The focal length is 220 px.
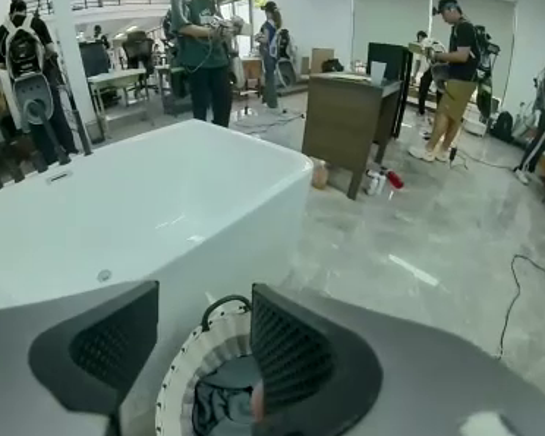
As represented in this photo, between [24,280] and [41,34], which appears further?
[41,34]

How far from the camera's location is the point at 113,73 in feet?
6.193

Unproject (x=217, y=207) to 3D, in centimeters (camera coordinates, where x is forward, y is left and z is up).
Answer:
(98.9, 24.7, 4.7)

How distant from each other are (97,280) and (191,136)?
798 mm

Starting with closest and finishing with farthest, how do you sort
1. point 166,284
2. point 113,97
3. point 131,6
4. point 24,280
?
point 166,284 < point 24,280 < point 113,97 < point 131,6

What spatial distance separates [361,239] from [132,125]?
9.933 ft

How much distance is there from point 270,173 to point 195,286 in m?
0.463

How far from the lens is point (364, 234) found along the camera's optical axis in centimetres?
129.6

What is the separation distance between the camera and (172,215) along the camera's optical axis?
1021mm

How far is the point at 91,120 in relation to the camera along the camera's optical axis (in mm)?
1900

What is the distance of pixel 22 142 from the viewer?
139.1 cm

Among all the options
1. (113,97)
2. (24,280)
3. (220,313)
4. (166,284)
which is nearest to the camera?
(166,284)

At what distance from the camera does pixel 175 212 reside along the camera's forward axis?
103.3 centimetres

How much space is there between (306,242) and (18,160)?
10.347ft

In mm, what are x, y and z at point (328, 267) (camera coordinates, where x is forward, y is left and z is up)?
(1104, -273, -236)

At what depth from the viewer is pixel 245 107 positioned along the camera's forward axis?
3281mm

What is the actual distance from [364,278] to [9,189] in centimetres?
154.0

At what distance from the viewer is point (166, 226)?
0.998 metres

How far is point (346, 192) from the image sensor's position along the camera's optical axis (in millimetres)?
1605

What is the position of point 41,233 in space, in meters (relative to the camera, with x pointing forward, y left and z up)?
(0.567, 0.874, -0.109)

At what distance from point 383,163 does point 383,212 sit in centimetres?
78.2

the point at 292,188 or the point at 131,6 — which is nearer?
the point at 292,188

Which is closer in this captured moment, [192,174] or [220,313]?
[220,313]
